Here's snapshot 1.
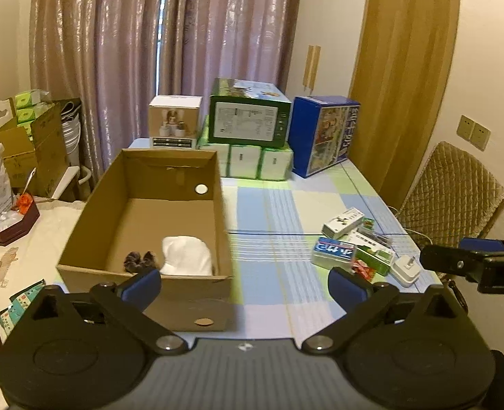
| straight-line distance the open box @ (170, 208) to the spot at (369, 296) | 0.523 m. |
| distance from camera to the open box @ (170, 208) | 0.557 m. |
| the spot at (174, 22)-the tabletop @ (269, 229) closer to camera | The tabletop @ (269, 229). |
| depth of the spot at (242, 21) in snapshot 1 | 1.272 m. |
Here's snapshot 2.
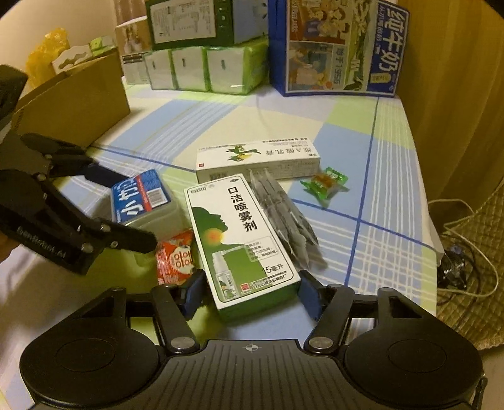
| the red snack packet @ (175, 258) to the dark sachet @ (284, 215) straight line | 0.089 m. |
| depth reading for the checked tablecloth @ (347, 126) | 0.322 m. |
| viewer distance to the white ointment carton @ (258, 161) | 0.227 m. |
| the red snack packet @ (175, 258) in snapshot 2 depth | 0.174 m. |
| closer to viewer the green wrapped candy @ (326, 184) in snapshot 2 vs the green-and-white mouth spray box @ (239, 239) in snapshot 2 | The green-and-white mouth spray box. |
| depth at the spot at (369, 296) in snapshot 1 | 0.088 m. |
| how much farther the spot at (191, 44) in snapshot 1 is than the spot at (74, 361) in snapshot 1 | 1.269 m. |
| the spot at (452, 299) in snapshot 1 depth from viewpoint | 0.067 m. |
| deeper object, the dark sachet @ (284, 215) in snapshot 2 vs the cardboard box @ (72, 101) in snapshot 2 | The cardboard box. |
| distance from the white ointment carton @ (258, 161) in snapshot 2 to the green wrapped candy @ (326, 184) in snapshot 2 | 0.070 m. |
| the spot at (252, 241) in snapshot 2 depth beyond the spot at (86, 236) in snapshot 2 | 0.049 m. |
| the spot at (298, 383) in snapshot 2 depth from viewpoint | 0.044 m. |
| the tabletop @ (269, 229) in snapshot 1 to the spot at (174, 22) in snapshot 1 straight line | 1.402 m. |
